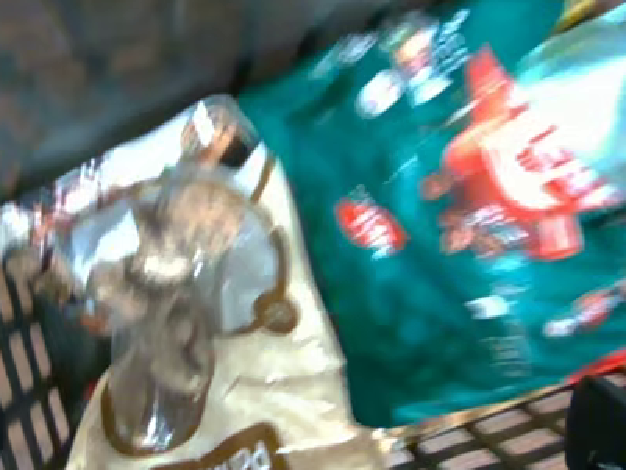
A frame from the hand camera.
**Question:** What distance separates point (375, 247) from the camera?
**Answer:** about 25.1 centimeters

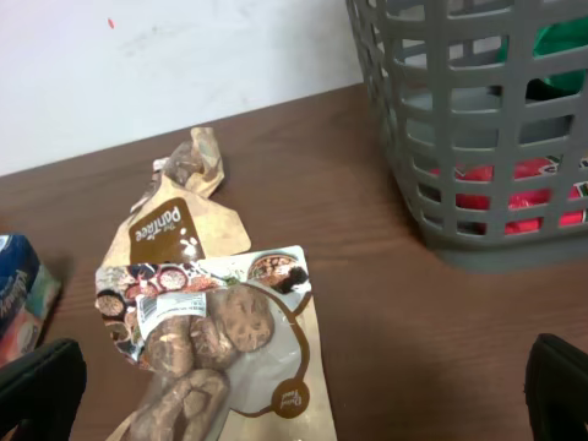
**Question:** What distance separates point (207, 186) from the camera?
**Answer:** about 43.9 centimeters

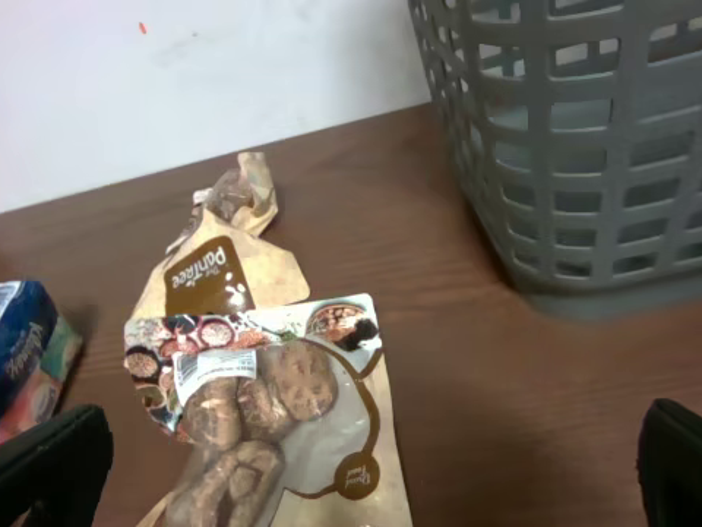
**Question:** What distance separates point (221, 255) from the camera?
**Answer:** about 36.2 centimeters

